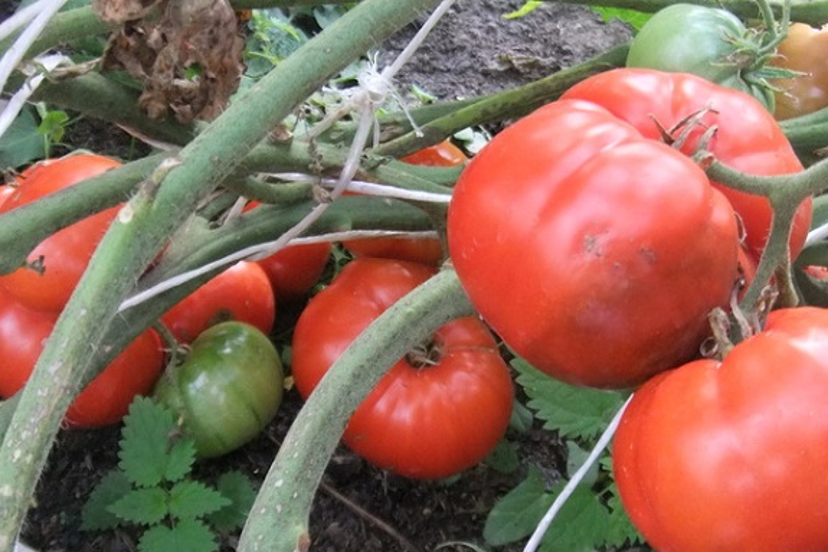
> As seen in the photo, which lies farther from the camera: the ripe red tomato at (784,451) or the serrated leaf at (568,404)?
The serrated leaf.
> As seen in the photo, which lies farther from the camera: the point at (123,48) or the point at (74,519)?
The point at (74,519).
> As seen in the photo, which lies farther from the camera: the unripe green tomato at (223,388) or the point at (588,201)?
The unripe green tomato at (223,388).
